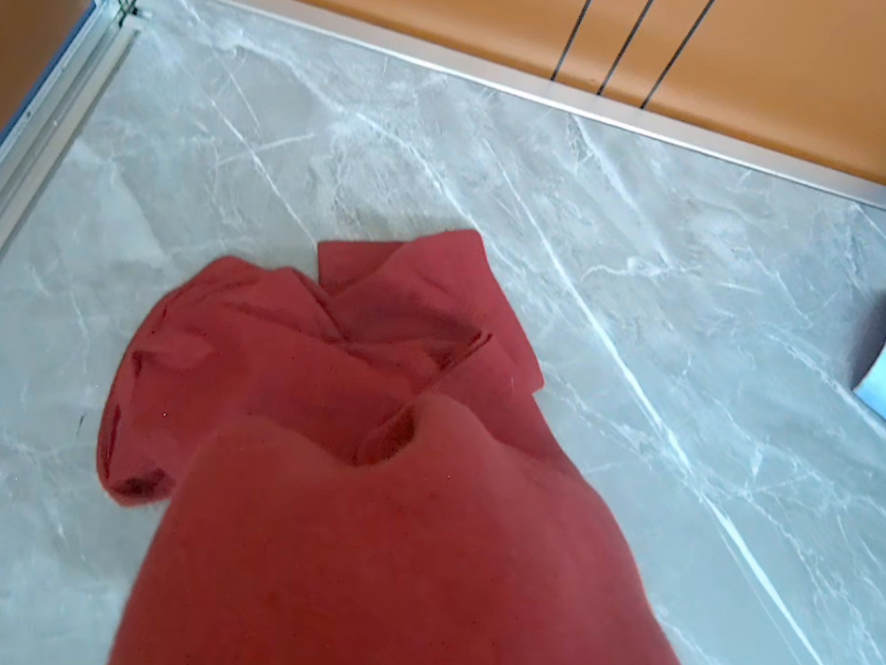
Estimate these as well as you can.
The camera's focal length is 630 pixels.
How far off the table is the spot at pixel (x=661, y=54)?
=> about 28 millimetres
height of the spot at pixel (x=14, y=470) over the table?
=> about 0 millimetres
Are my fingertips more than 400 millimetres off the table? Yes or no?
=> no
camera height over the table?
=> about 330 millimetres
